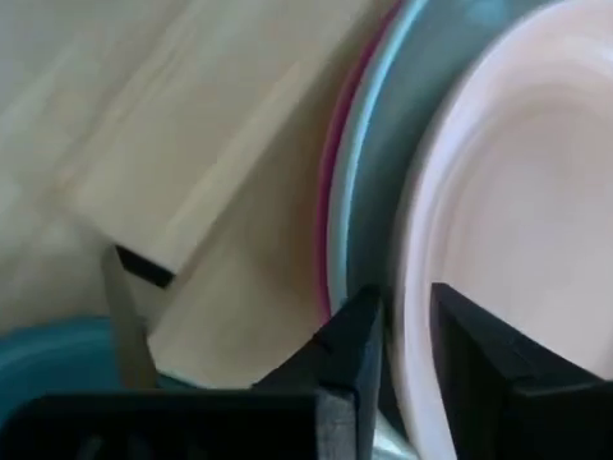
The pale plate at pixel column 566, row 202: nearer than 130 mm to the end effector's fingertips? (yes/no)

Yes

